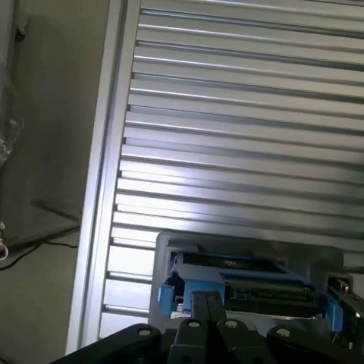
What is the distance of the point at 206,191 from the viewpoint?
0.351 meters

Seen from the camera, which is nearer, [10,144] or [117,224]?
[117,224]

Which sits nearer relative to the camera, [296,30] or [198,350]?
[198,350]

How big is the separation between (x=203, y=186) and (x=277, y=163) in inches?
3.57

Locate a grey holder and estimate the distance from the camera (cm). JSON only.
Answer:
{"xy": [243, 247], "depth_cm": 34.5}

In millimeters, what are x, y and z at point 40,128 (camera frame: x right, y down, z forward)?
(-583, -220, 1226)

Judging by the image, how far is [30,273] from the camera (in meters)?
1.198

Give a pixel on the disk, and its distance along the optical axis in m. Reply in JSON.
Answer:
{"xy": [258, 292], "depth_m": 0.194}

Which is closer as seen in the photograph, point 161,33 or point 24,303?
point 161,33

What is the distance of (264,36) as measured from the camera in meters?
0.359

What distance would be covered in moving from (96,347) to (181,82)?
320 millimetres

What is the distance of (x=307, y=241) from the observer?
344 mm

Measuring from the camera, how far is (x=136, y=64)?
364mm

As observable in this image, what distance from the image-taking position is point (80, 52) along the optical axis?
1.242 metres

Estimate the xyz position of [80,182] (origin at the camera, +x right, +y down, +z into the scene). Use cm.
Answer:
(-41.2, 0.2, 120.5)

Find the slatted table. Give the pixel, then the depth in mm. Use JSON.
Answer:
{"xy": [243, 113], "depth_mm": 355}

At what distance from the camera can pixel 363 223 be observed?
34.4cm

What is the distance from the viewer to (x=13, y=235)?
1.208m

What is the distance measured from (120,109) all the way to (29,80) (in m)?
1.101

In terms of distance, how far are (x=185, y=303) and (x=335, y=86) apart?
31.0cm
